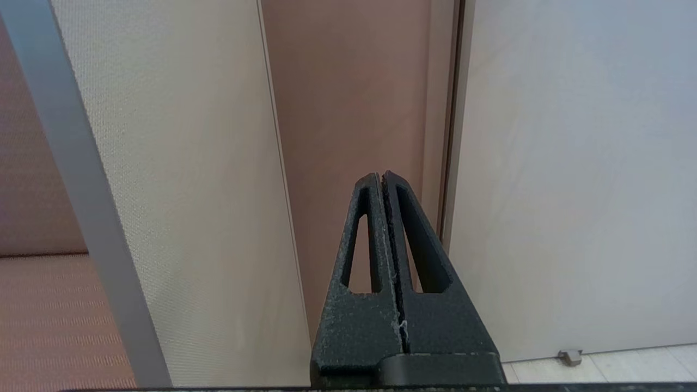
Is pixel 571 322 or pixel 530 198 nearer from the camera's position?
pixel 530 198

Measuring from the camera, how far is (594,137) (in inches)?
22.32

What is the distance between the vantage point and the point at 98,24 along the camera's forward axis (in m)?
0.150

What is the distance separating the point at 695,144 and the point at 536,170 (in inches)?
10.09

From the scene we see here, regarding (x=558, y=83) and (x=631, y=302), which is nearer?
(x=558, y=83)

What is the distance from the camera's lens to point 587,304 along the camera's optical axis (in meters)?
0.746

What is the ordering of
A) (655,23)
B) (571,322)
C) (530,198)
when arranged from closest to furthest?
(655,23) → (530,198) → (571,322)

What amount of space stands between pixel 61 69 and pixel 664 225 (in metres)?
0.875

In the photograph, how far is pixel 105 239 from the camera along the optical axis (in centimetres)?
16.0

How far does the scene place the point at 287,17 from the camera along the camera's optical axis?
50.2 centimetres

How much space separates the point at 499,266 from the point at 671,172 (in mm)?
326

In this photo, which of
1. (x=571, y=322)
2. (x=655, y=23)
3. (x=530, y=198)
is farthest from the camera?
(x=571, y=322)

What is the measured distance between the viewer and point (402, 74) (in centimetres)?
54.6

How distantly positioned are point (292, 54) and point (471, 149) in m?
0.319

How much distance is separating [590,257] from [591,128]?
0.902 ft

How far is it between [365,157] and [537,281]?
44.0 cm

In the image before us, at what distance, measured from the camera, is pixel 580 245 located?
671 millimetres

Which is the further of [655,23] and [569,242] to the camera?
[569,242]

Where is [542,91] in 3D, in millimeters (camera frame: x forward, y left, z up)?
(531, -294, 165)

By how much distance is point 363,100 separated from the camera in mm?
563

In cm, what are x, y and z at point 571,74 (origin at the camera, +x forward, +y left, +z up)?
(51.9, -33.1, 18.6)

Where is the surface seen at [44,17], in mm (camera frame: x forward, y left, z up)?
(125, 108, 65)

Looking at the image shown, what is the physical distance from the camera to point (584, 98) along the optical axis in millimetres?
536
